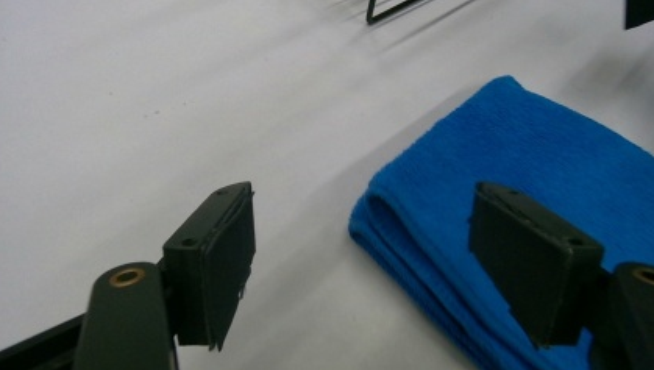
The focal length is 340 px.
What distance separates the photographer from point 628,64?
0.251 metres

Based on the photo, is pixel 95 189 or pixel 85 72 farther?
pixel 85 72

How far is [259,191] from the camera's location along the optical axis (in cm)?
16.7

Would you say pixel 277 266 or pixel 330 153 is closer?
pixel 277 266

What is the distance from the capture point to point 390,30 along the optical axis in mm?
243

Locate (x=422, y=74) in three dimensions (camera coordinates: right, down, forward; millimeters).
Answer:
(63, -73, 223)

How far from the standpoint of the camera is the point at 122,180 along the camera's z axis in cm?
16.2

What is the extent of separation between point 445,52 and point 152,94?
193 millimetres

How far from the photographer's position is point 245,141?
181 mm

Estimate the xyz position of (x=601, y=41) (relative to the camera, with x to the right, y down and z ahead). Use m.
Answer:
(0.215, -0.113, 0.264)

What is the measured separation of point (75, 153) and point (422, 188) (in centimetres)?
17.1

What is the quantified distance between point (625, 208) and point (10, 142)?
308 millimetres

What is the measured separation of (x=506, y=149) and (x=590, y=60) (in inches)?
5.55

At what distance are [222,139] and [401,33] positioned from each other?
15.2 cm

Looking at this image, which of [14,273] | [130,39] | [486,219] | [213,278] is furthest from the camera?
[130,39]

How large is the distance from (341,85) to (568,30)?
0.661 ft

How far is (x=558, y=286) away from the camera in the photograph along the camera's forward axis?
6.8cm

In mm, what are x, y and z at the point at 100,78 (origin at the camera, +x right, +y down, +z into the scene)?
(-129, -61, 192)

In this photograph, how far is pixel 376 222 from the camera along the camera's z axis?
0.504ft

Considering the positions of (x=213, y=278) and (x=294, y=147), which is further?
(x=294, y=147)

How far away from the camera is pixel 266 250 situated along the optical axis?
0.152m

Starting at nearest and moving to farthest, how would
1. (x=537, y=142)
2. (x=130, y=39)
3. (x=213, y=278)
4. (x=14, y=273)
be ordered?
(x=213, y=278)
(x=14, y=273)
(x=537, y=142)
(x=130, y=39)

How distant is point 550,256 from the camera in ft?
0.232
